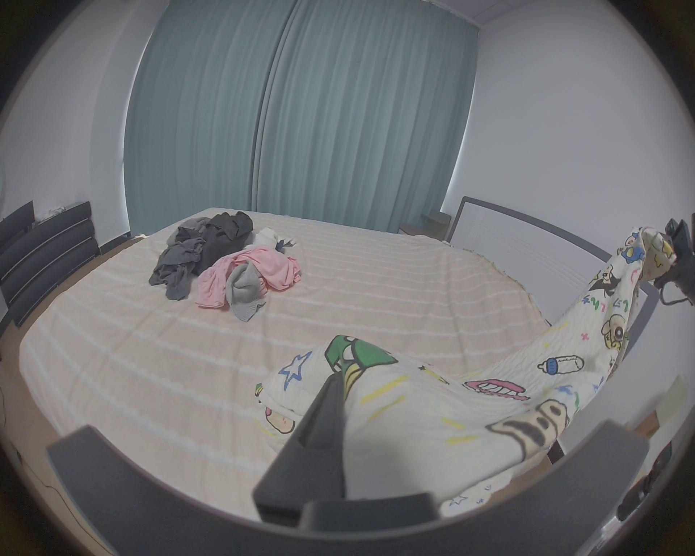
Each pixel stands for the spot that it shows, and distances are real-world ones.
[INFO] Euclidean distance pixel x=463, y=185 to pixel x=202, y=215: 202.9cm.
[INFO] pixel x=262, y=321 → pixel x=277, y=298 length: 9.5cm.
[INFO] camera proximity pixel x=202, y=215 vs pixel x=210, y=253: Pixel x=210, y=253.
